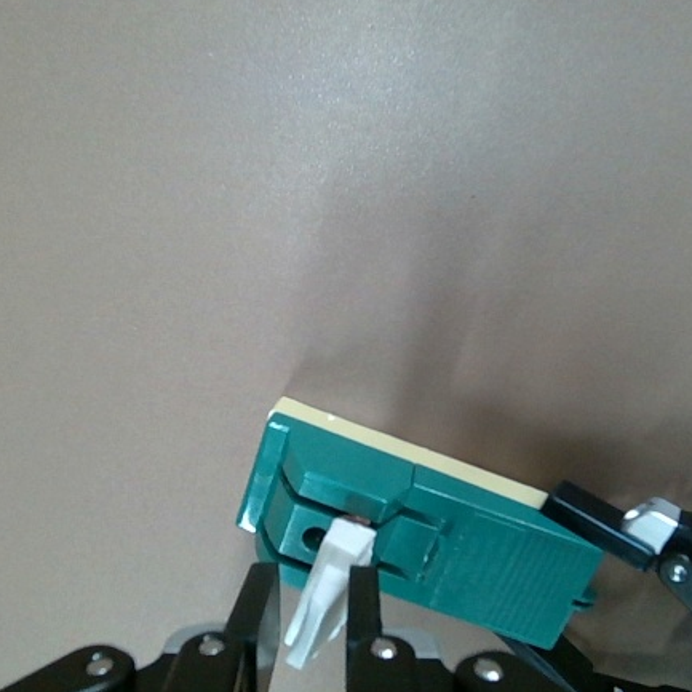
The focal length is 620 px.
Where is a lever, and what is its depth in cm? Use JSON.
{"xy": [328, 588], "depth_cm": 17.5}
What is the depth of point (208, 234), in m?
0.21
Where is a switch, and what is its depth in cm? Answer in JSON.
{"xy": [480, 544], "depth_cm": 19.9}
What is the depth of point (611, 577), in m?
0.23
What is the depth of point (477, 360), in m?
0.21
